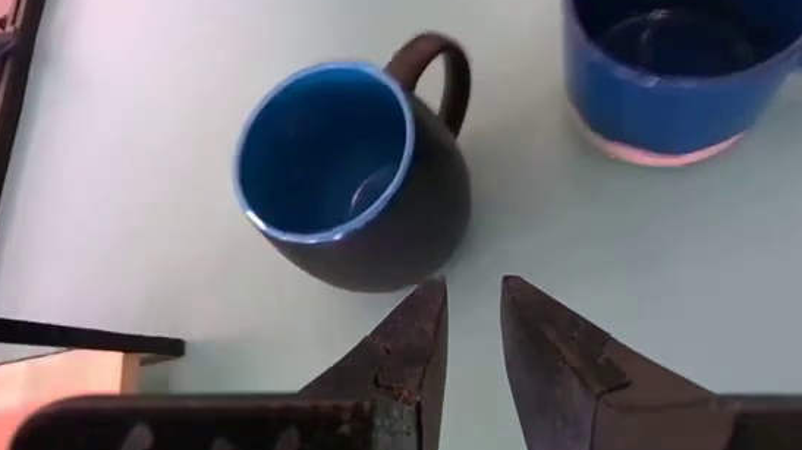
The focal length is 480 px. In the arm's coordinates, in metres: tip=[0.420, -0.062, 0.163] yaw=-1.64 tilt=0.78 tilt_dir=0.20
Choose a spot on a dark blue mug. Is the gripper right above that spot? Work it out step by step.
Dark blue mug: at (695, 18)
Going straight down, the gripper lands at: (531, 361)
Offset right in the picture ≈ 0.112 m
Offset up in the picture ≈ 0.184 m
Picture right, in the arm's axes = (cos(yaw), sin(yaw)) = (cos(-1.64), sin(-1.64)) = (-0.069, -0.998)
Picture up, in the arm's axes = (-sin(yaw), cos(yaw)) = (0.998, -0.069)
Move = offset right × picture right + offset up × picture up = 0.112 × (-0.069, -0.998) + 0.184 × (0.998, -0.069) = (0.176, -0.124) m
Goal = tip + move = (0.420, -0.062) + (0.176, -0.124) = (0.596, -0.186) m
Length of the move = √(0.176² + (-0.124)²) = 0.215 m
Lined up (within 0.02 m)? 0.215 ≥ 0.02, so no
